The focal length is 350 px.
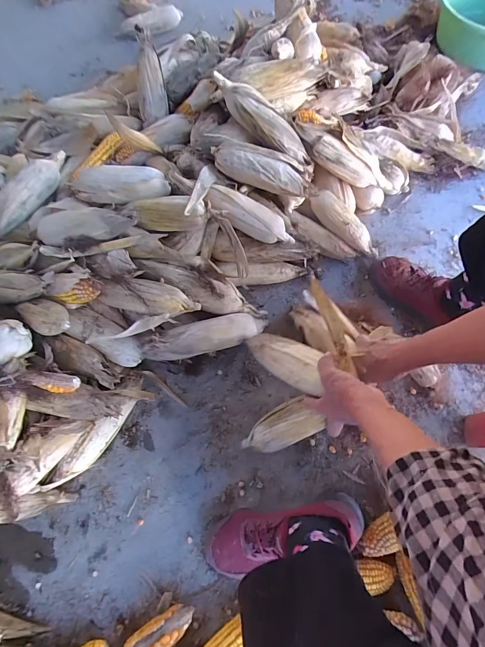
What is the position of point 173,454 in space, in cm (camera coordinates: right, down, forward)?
(-12.8, 24.4, 65.2)

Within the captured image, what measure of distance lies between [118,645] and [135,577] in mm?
87

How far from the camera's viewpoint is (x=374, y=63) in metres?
0.929

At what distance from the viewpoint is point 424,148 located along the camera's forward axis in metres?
0.864

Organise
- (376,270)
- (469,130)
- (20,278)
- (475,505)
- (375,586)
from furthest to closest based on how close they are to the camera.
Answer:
1. (469,130)
2. (376,270)
3. (20,278)
4. (375,586)
5. (475,505)

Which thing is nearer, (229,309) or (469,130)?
(229,309)

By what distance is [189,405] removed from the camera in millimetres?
681

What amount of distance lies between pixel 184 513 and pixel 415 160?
3.073ft

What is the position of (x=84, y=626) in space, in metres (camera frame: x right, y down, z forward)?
(-0.253, 0.483, 0.560)

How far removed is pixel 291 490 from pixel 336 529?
127 millimetres

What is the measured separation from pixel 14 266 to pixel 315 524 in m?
0.655

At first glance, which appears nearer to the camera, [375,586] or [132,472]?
[375,586]

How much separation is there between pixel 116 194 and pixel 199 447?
0.493 metres

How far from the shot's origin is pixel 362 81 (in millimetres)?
843

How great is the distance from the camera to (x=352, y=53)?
0.906 meters

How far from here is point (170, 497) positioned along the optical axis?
625mm

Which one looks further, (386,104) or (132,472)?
(386,104)

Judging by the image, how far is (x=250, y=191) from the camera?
718 millimetres

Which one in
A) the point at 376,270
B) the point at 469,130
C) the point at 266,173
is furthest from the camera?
the point at 469,130

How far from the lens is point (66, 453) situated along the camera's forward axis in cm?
59.9

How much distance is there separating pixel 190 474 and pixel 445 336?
1.562 feet

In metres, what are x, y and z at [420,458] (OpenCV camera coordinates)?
(0.160, 0.121, 0.314)

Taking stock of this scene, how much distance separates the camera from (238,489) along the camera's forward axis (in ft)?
2.036
